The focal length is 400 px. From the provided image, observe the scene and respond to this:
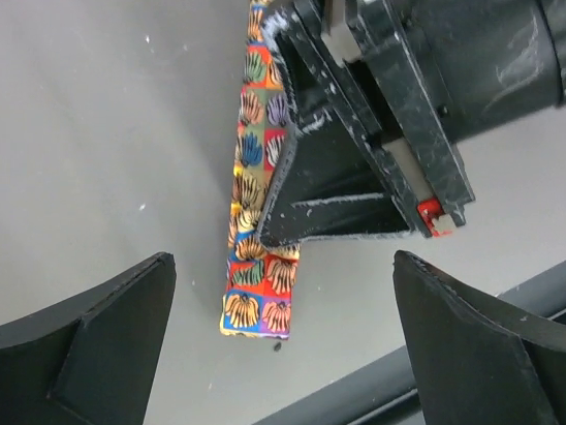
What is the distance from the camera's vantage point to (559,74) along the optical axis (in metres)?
0.112

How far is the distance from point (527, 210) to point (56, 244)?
0.910ft

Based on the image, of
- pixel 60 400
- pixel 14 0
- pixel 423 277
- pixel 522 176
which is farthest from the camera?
pixel 522 176

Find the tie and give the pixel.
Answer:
(253, 209)

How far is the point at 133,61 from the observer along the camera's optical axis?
0.220 metres

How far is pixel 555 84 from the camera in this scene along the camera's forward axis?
11.4cm

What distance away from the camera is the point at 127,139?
8.76 inches

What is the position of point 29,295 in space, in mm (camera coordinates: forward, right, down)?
(223, -142, 46)

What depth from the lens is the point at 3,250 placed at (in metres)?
0.220

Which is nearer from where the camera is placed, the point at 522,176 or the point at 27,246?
the point at 27,246

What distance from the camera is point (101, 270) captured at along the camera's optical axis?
0.740 feet

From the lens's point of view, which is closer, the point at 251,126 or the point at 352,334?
the point at 251,126

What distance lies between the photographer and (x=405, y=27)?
11.8cm

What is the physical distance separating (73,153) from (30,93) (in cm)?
3.9

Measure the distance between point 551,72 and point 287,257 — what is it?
14.4 cm

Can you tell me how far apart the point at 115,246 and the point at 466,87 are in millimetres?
192

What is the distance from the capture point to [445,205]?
0.137 meters

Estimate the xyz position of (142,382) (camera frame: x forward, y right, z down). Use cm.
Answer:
(11.7, -4.1, 4.9)
